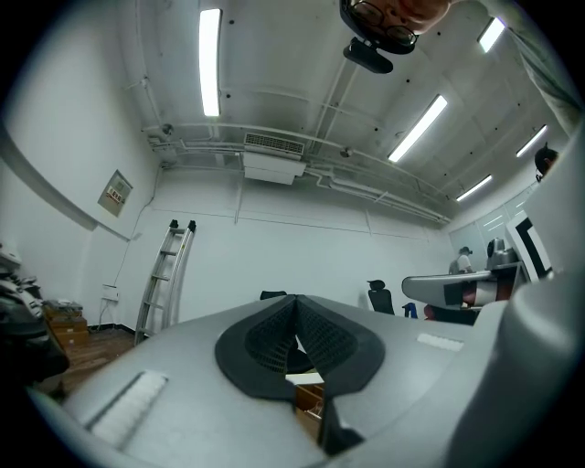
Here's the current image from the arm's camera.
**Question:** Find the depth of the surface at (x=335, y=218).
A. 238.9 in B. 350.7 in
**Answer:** A. 238.9 in

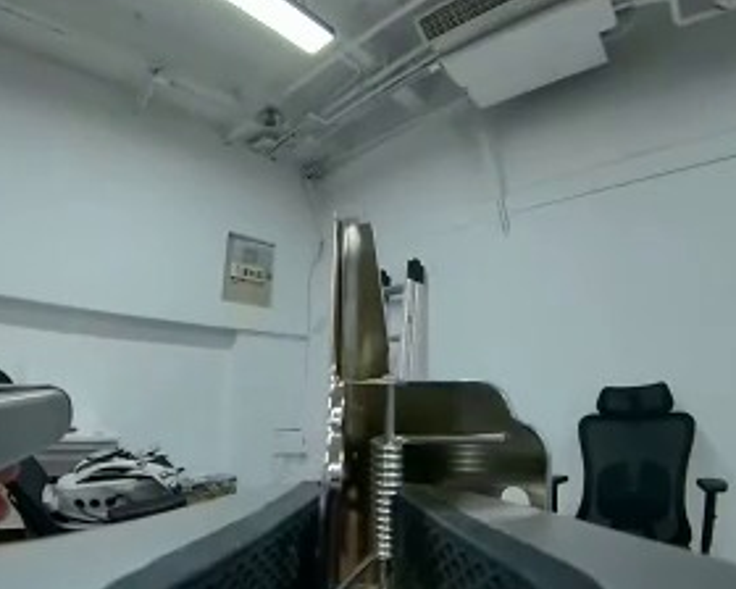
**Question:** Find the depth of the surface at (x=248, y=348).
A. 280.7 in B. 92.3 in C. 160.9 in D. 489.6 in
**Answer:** A. 280.7 in

